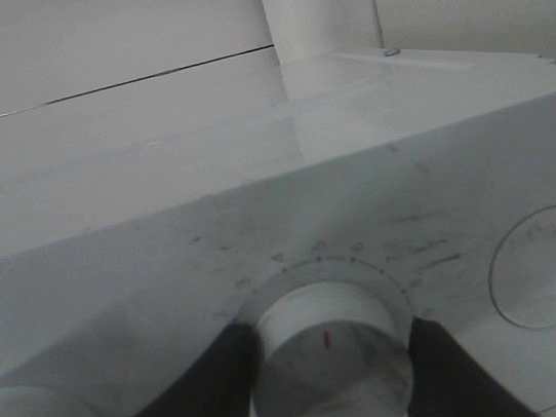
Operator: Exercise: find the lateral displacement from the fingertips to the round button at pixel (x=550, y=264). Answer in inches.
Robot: 2.3 in to the right
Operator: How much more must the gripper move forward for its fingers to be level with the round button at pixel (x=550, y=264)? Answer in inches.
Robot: approx. 0.8 in
